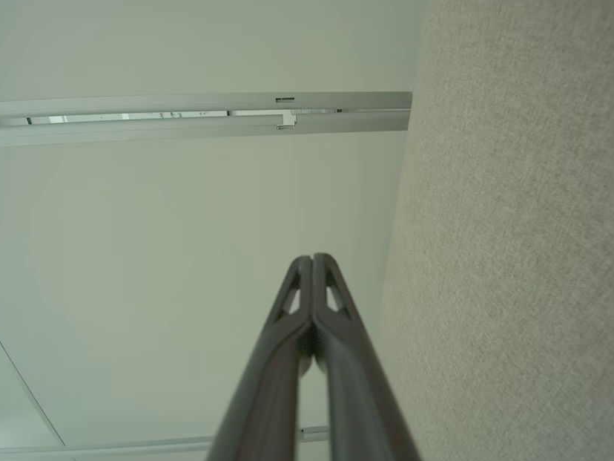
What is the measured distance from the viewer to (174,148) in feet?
2.051

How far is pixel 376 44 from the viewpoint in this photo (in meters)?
0.591

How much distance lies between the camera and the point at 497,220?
21.3cm

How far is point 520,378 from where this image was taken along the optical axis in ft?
0.643

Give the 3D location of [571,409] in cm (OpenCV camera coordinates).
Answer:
(11.9, 8.1, 16.2)

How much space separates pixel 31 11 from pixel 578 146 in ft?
2.290

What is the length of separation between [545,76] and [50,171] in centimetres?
72.7

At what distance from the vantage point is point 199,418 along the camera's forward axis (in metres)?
0.963

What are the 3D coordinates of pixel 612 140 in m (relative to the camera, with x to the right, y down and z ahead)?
(0.117, -0.035, 0.140)

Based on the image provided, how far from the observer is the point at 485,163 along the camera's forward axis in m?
0.223

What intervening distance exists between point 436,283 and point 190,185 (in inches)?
19.53

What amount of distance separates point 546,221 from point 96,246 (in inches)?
29.28

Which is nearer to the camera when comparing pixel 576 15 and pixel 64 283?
pixel 576 15

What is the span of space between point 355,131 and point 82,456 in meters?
1.146

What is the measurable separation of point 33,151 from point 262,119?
39.8 cm

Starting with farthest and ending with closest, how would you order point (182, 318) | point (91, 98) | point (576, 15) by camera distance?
1. point (182, 318)
2. point (91, 98)
3. point (576, 15)

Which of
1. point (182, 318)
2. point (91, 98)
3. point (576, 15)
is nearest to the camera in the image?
point (576, 15)

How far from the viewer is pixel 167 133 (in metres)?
0.609

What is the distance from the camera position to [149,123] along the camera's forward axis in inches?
23.59

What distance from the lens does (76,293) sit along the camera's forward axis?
74.5 cm

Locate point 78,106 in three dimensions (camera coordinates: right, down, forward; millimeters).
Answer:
(-370, -201, 577)

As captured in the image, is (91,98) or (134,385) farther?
(134,385)

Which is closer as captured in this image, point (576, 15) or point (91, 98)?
point (576, 15)
